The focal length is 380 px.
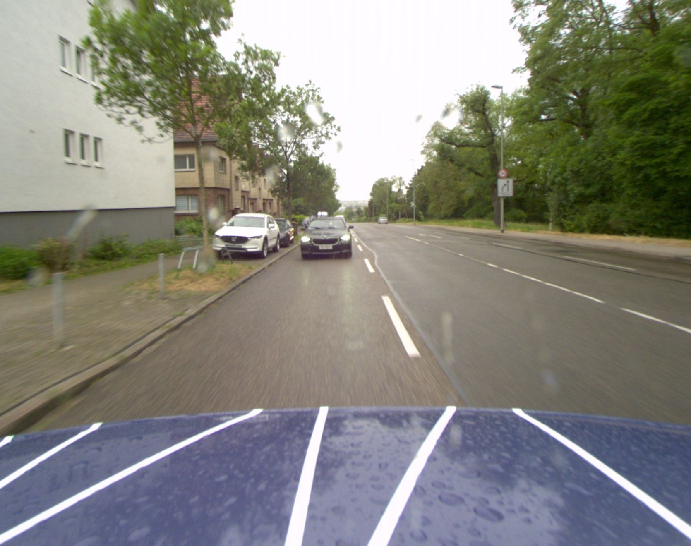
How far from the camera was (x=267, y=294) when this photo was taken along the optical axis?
8304 mm

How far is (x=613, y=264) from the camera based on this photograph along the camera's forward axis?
1205 centimetres

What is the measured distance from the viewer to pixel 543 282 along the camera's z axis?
8905mm

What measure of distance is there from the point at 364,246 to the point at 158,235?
969 cm

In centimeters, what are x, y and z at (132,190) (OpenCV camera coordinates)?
(-833, -321, 1392)

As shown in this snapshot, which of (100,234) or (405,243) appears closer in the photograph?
(100,234)

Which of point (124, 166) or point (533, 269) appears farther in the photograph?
point (124, 166)

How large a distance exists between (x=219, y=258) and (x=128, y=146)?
18.7 ft

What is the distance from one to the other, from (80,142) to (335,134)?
1456 cm

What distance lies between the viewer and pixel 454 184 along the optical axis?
5793cm

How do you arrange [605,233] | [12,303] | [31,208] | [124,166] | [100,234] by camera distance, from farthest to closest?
[605,233], [124,166], [100,234], [31,208], [12,303]

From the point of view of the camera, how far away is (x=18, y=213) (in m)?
8.94

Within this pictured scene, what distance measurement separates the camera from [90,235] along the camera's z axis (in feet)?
38.7

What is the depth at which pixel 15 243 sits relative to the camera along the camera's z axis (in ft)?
29.5

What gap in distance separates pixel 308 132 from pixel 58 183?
13.9m

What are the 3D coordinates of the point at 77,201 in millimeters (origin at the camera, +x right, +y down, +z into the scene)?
(-8295, -2202, 11011)

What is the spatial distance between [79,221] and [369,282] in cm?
927

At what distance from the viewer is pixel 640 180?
17978 mm

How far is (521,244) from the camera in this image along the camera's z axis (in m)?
19.3

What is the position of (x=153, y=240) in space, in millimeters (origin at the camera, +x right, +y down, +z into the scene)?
(-8168, -1388, 15510)

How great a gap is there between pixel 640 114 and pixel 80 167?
21.4 metres

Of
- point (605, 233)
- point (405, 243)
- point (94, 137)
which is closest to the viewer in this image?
point (94, 137)
